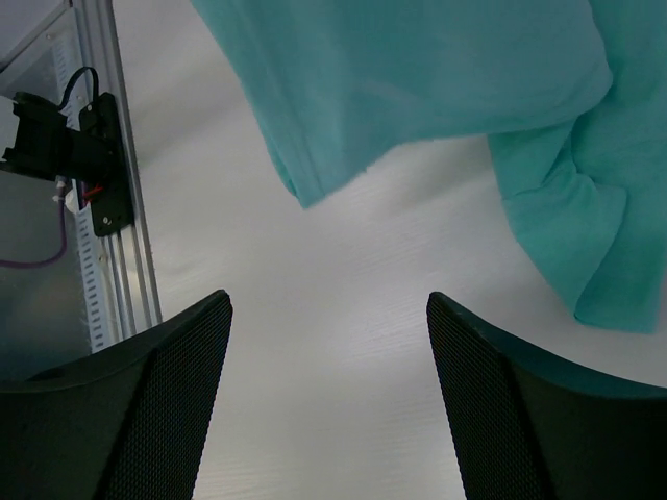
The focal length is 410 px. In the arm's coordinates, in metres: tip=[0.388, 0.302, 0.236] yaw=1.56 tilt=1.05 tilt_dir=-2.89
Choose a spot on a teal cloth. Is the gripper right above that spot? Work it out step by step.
Teal cloth: at (591, 186)
Where the gripper would land: (440, 299)
Gap right in the image ≈ 0.113 m
Gap up in the image ≈ 0.081 m
Image right, in the arm's axes = (cos(yaw), sin(yaw)) = (cos(1.56), sin(1.56)) = (0.011, 1.000)
Image up, in the arm's axes = (-sin(yaw), cos(yaw)) = (-1.000, 0.011)
Move = gap right × image right + gap up × image up = 0.113 × (0.011, 1.000) + 0.081 × (-1.000, 0.011) = (-0.080, 0.114) m
Goal = tip + move = (0.388, 0.302) + (-0.080, 0.114) = (0.308, 0.416) m
Distance to move = √((-0.080)² + 0.114²) = 0.139 m
Lined up (within 0.02 m)? 0.139 ≥ 0.02, so no
